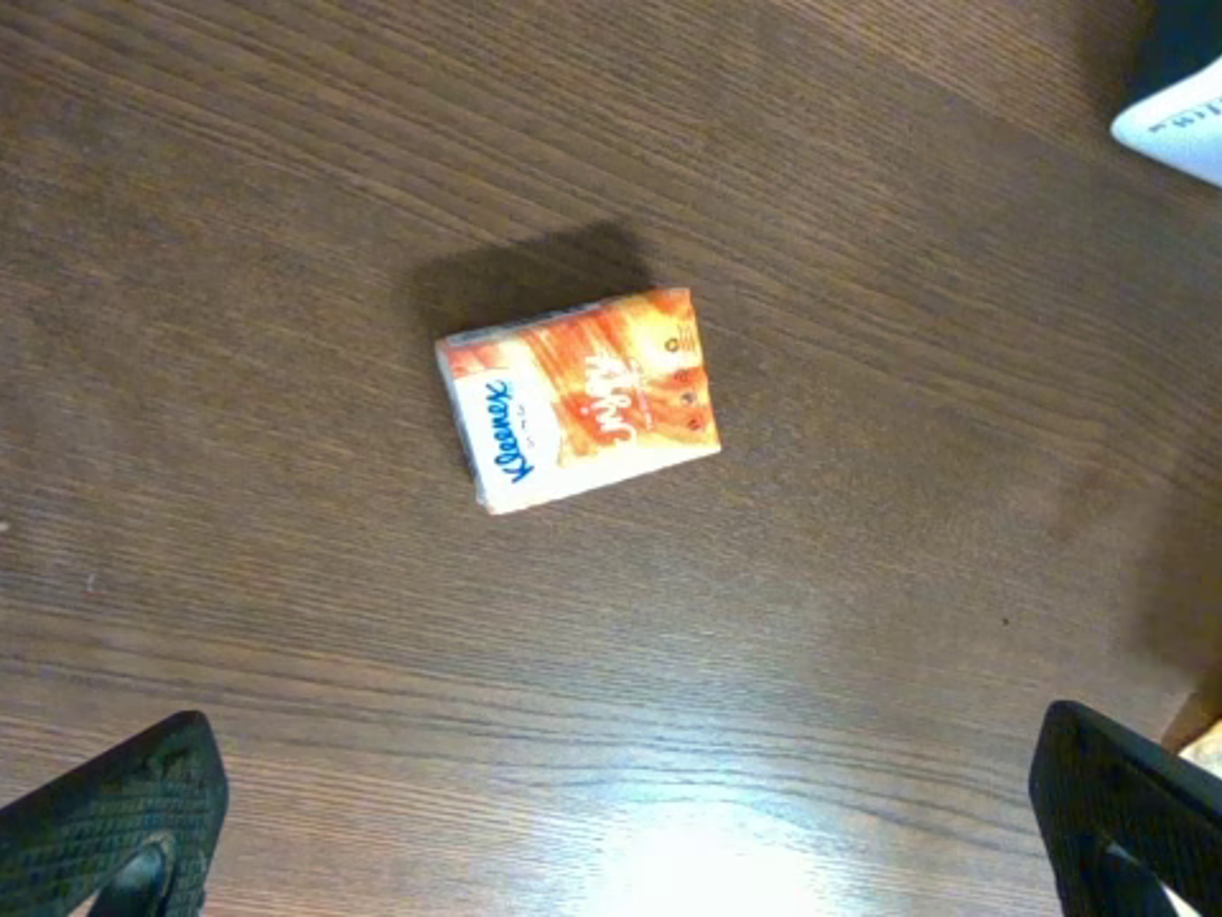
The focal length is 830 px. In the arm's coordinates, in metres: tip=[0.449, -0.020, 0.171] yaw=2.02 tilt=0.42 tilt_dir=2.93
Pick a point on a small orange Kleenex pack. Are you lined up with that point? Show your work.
Small orange Kleenex pack: pixel (579, 403)
Where the gripper would land: (492, 508)
Error right in the picture: about 0.025 m
Error up in the picture: about 0.030 m
Picture right, in the arm's axes = (cos(yaw), sin(yaw)) = (cos(2.02), sin(2.02)) = (-0.434, 0.901)
Picture up, in the arm's axes = (-sin(yaw), cos(yaw)) = (-0.901, -0.434)
Move = error right * picture right + error up * picture up = 0.025 * (-0.434, 0.901) + 0.030 * (-0.901, -0.434) = (-0.038, 0.010) m
New position = tip + move = (0.449, -0.020) + (-0.038, 0.010) = (0.411, -0.010) m
Distance to move = sqrt((-0.038)^2 + 0.010^2) = 0.039 m
Lined up (within 0.02 m)? 0.039 >= 0.02, so no
